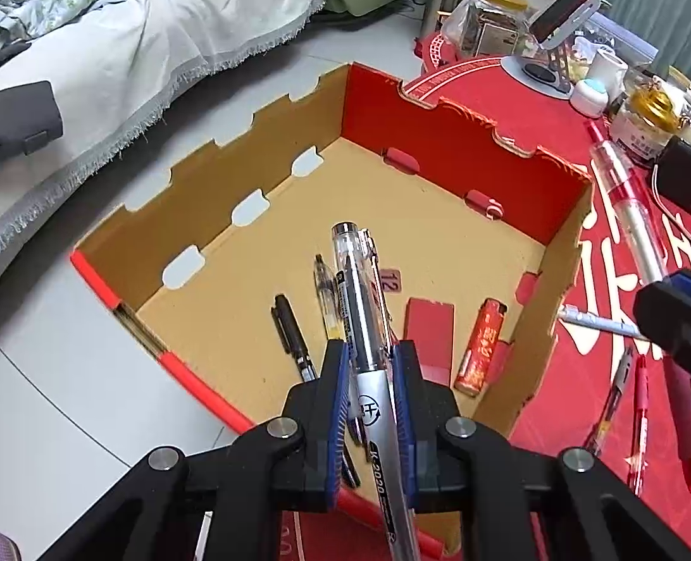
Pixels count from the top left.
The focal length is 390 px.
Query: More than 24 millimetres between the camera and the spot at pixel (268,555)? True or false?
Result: true
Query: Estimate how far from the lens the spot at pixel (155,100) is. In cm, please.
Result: 77.0 centimetres
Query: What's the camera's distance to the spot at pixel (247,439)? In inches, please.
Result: 3.1 inches
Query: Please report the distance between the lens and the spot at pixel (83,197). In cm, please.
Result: 86.7 centimetres
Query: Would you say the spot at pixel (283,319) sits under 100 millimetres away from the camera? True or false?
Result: false
